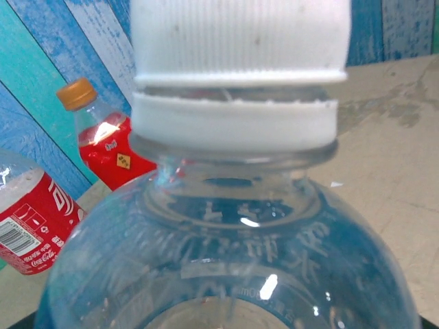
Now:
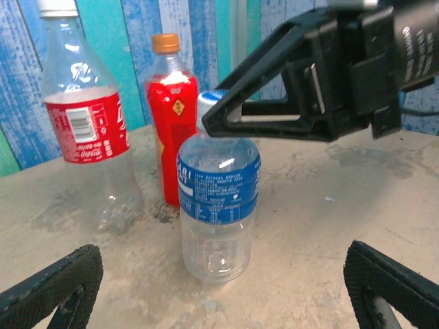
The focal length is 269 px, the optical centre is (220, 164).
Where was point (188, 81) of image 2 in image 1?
[120, 128]
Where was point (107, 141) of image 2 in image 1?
[55, 238]
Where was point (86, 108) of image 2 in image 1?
[8, 219]
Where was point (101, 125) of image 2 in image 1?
[39, 225]
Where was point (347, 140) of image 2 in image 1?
[336, 95]
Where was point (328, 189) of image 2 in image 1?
[331, 172]
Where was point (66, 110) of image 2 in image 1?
out of view
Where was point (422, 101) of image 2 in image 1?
[402, 21]
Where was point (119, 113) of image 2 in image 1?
[56, 199]
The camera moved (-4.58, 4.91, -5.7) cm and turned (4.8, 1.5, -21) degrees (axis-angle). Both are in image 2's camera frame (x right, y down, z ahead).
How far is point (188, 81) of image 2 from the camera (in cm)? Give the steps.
Same point in image 1: (120, 128)
Lens distortion: small
Corrected for the turn = (120, 128) rotated by (-4.8, -1.5, 21) degrees = (129, 116)
Parallax in x = 129 − 188 = -59 px
Pixels from centre = 129 − 220 = -91 px
Depth = (focal length × move right − pixels from centre × move ahead) ÷ parallax = (269 × (-4.58) − (-91) × (-5.7)) ÷ (-59) = (-1232.02 − 518.7) ÷ (-59) = -1750.72 ÷ (-59) = 29.7 cm
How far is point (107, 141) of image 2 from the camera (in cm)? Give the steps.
Same point in image 1: (55, 238)
Lens distortion: small
Corrected for the turn = (55, 238) rotated by (-4.8, -1.5, 21) degrees = (22, 195)
Parallax in x = 22 − 107 = -85 px
Pixels from centre = 22 − 220 = -198 px
Depth = (focal length × move right − pixels from centre × move ahead) ÷ parallax = (269 × (-4.58) − (-198) × (-5.7)) ÷ (-85) = (-1232.02 − 1128.6) ÷ (-85) = -2360.62 ÷ (-85) = 27.8 cm
